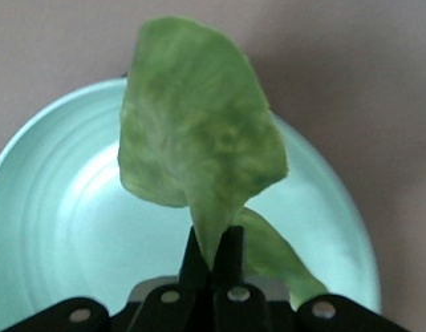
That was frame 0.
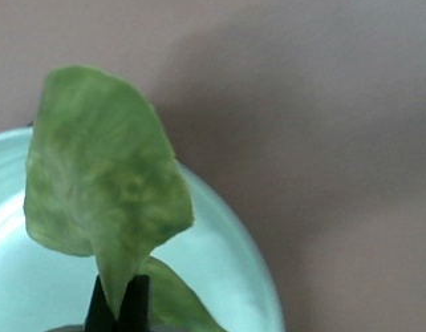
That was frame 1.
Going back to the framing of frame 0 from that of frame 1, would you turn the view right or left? Left.
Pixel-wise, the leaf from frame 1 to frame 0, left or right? Right.
